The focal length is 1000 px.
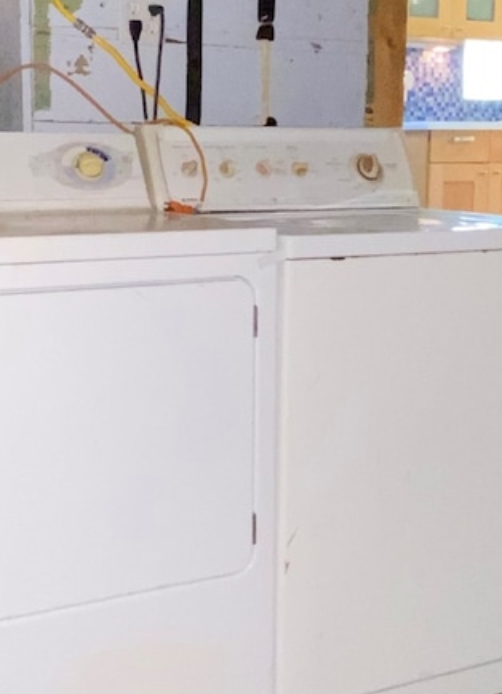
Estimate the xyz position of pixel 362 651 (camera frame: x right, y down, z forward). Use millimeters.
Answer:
(183, 504, 1690)

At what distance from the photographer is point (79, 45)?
2.15 m

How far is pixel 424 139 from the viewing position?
4.59 m

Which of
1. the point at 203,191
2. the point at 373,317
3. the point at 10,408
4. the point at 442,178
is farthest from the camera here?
the point at 442,178

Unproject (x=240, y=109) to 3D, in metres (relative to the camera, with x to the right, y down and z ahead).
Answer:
(-0.03, -0.57, 2.38)

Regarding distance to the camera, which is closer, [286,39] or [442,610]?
[442,610]

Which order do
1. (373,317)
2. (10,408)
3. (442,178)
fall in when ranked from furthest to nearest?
(442,178) → (373,317) → (10,408)

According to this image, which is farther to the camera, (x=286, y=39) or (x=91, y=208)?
(x=286, y=39)

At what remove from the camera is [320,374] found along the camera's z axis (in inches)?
61.8

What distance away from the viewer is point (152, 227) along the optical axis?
4.91 ft

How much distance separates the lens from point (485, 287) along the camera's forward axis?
5.58ft

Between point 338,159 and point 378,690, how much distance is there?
1.03 meters

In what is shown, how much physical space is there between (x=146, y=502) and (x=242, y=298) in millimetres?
331

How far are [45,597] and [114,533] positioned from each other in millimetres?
127

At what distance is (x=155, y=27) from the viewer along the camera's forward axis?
7.34 ft

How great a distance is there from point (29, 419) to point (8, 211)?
55cm

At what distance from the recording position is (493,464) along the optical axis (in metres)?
1.78

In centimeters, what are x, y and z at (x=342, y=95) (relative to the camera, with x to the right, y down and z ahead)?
(23, -64, 252)

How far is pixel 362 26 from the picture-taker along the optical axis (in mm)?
2516

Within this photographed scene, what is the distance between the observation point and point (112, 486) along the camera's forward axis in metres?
1.41

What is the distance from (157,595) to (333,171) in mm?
984

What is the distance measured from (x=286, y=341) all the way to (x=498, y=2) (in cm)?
434

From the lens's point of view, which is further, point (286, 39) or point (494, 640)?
point (286, 39)
